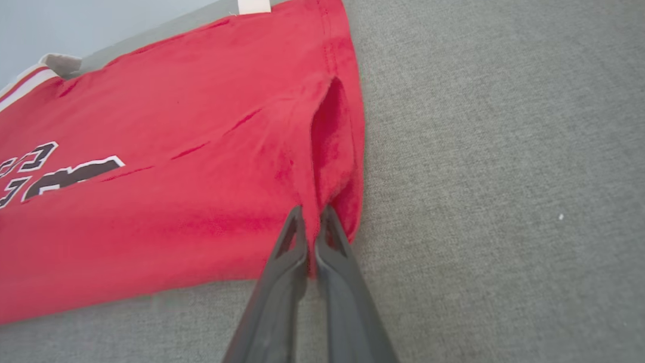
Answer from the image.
Compared with the surface at (249,122), the surface at (203,33) is farther from the lens by 89 millimetres.
Compared with the surface at (519,125), the surface at (447,63) is farther from the lens by 31 millimetres.
Compared with the surface at (417,281), the surface at (381,43) is farther from the lens by 79 millimetres.
The camera is separated from the surface at (617,114) by 125 millimetres.
